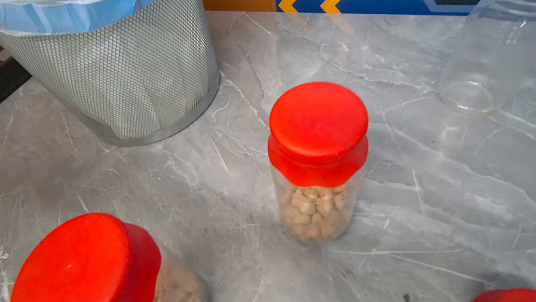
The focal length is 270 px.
Q1. What's the minimum gripper opening that fits around the red lid located at (x=319, y=116)? A rough figure will do.
A1. around 59 mm

